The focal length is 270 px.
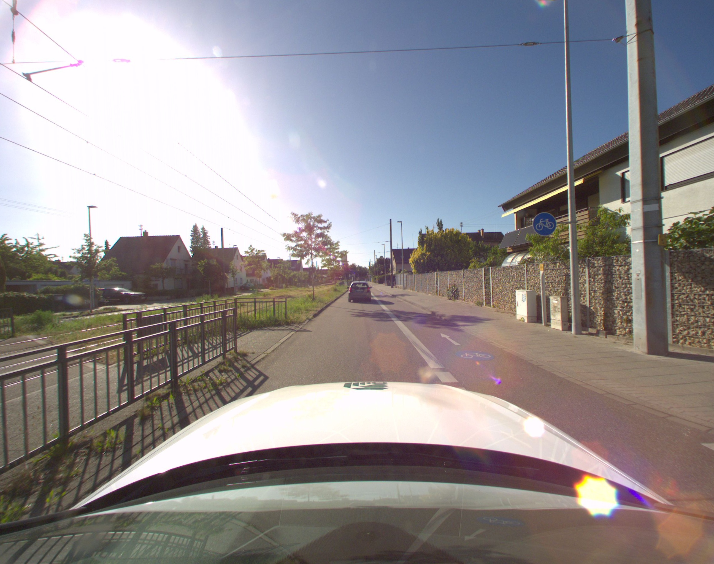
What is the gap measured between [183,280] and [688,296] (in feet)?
167

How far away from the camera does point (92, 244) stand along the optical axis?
63.9ft

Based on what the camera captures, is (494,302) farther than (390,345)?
Yes

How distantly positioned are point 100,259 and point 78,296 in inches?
198

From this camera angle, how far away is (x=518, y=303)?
9151 millimetres

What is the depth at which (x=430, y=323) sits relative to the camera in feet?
31.7

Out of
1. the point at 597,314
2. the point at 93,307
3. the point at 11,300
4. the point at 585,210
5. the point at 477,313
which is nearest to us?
the point at 597,314

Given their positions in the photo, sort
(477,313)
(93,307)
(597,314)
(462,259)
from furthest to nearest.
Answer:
(462,259), (93,307), (477,313), (597,314)

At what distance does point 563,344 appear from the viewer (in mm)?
6078

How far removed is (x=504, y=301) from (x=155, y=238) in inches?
1940

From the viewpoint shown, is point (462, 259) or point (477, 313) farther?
point (462, 259)

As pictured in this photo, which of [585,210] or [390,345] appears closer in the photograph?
[390,345]

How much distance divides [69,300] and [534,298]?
3251cm

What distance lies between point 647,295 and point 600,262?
181 centimetres

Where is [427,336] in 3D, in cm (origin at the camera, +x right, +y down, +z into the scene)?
(186, 156, 756)

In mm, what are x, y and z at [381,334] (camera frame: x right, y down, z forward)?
(569, 1580, 7868)

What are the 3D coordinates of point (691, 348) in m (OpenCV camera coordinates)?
(6.14, 1.26, 4.98)

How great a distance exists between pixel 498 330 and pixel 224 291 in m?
45.6

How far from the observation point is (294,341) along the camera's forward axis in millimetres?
7112

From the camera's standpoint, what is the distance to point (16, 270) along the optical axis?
2883 cm

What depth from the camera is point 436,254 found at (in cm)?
3098

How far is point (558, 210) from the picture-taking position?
16.2 metres

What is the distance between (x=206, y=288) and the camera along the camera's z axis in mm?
41983
